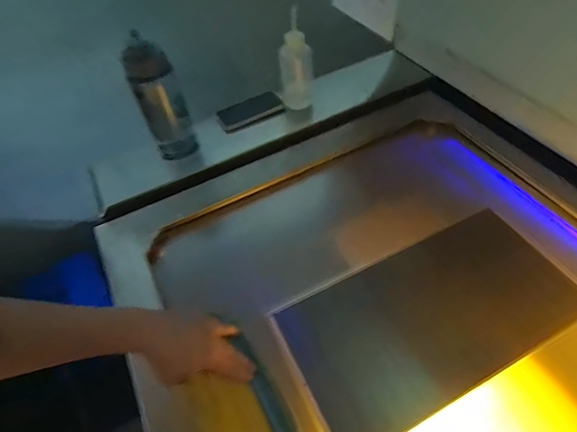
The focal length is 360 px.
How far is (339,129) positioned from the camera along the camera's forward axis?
838 millimetres

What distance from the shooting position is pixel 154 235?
27.50 inches

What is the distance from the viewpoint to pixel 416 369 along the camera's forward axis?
66.6 cm

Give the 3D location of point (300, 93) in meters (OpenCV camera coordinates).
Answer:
(0.029, -0.294, 0.869)

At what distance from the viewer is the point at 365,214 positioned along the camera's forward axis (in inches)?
39.07

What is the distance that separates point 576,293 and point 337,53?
756mm

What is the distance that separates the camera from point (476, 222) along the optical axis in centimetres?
65.3

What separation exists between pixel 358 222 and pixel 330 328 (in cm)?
39.1

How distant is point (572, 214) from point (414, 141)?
1.345ft

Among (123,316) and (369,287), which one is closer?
(123,316)

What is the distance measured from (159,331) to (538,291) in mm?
620

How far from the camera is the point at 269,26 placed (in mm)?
1020

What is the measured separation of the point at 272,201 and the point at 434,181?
0.427 metres

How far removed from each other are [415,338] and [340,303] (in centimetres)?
15.5

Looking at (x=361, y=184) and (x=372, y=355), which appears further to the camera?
(x=361, y=184)

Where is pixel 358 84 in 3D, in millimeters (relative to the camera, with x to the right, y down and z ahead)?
(177, -332, 907)

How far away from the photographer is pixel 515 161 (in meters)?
0.889

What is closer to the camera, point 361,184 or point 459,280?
point 459,280

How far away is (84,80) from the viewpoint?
829mm

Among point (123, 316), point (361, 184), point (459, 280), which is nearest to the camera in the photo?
point (123, 316)

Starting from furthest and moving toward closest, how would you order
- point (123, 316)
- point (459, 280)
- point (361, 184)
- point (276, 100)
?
1. point (361, 184)
2. point (276, 100)
3. point (459, 280)
4. point (123, 316)

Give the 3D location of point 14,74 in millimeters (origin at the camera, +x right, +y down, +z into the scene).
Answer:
(-570, -294, 750)

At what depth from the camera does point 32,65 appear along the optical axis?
2.350 feet
